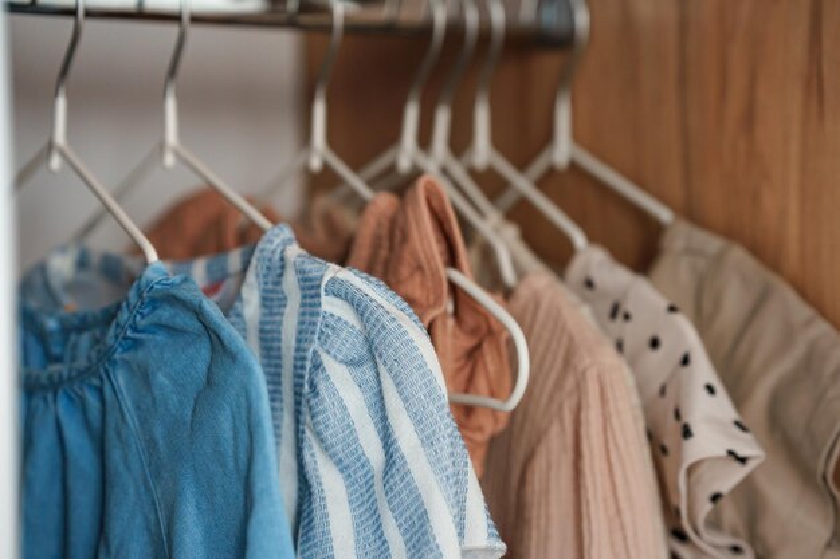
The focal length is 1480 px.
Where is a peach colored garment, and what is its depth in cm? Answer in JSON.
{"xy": [428, 290], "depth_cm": 77.5}
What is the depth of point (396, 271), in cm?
79.2
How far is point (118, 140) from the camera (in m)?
1.139
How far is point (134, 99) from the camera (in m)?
1.143
